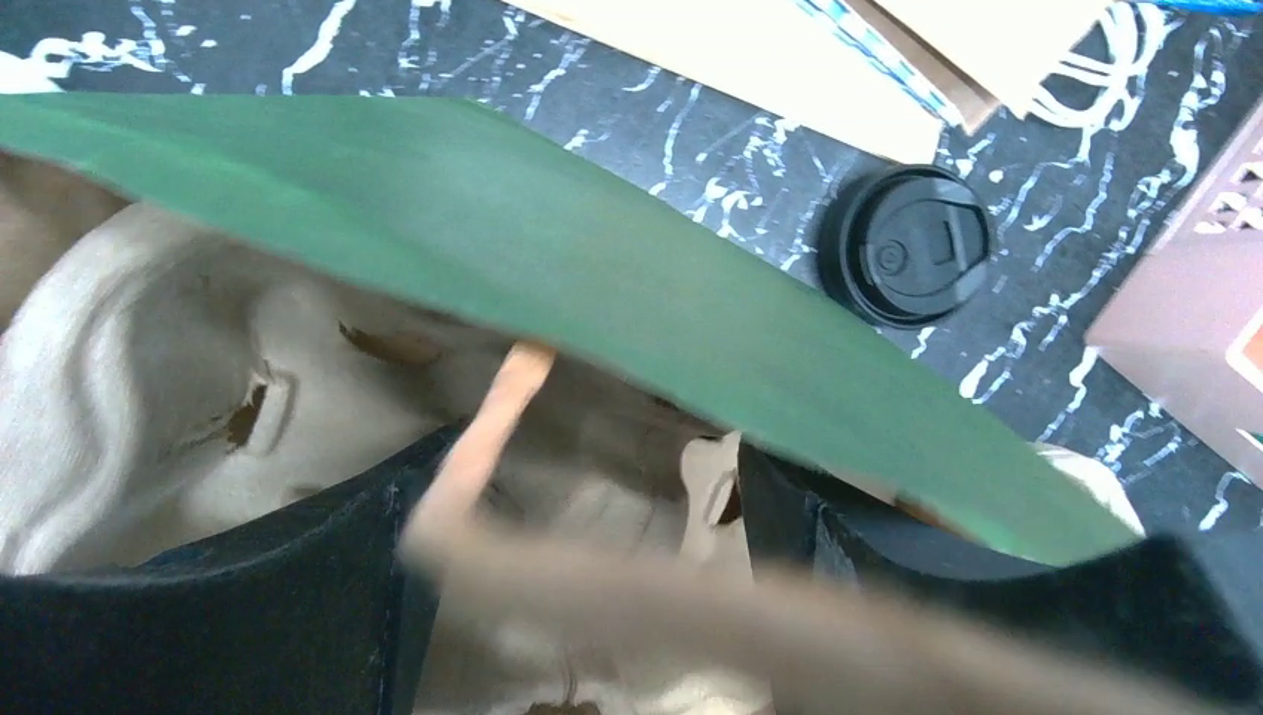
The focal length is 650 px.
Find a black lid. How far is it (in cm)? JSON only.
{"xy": [906, 231], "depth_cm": 33.2}
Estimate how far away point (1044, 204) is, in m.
0.379
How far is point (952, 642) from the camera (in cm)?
5.5
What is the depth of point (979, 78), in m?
0.305
